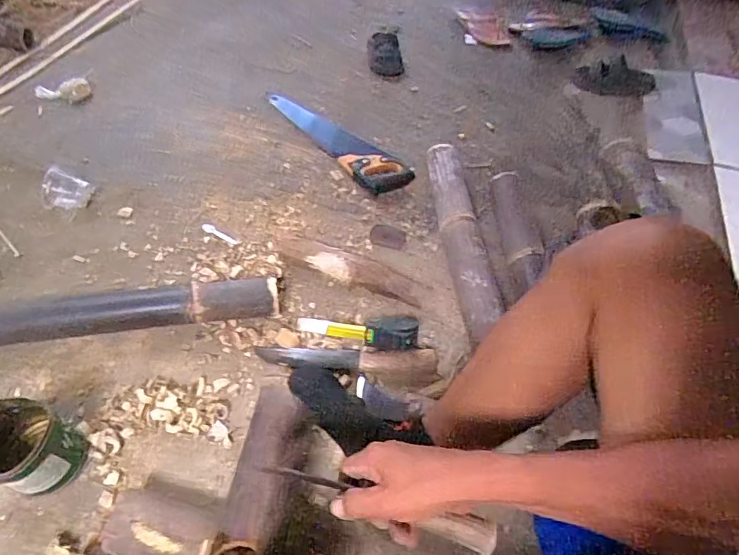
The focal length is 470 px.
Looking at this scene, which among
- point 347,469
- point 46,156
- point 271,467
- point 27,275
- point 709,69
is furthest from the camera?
point 709,69

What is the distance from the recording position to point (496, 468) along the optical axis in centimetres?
40.0

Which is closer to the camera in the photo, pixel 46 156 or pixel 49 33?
pixel 46 156

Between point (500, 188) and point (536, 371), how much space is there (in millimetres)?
603

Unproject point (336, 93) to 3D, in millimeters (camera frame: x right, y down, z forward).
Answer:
(-92, -481, 1224)

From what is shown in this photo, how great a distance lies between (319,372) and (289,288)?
0.177 m

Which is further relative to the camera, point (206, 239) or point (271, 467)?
point (206, 239)

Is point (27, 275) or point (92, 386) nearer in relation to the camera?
point (92, 386)

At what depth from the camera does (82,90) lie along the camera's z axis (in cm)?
106.7

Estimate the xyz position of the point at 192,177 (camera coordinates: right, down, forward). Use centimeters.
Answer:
(-37.8, -21.2, 96.7)

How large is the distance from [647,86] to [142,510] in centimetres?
137.1

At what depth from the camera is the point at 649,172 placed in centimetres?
102.0

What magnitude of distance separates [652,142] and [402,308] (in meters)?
0.723

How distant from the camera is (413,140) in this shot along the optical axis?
111.6cm

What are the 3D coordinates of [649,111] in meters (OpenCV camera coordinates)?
(0.712, -0.425, 1.267)

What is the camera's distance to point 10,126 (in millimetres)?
996

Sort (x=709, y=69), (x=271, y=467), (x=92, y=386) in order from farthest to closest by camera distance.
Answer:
(x=709, y=69), (x=92, y=386), (x=271, y=467)

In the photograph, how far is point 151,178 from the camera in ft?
3.261

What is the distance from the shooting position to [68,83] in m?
1.066

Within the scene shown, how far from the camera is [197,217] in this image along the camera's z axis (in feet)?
2.994

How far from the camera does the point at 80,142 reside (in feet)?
3.151

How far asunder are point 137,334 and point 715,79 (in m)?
1.458

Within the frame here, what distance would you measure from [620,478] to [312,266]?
58.3 centimetres
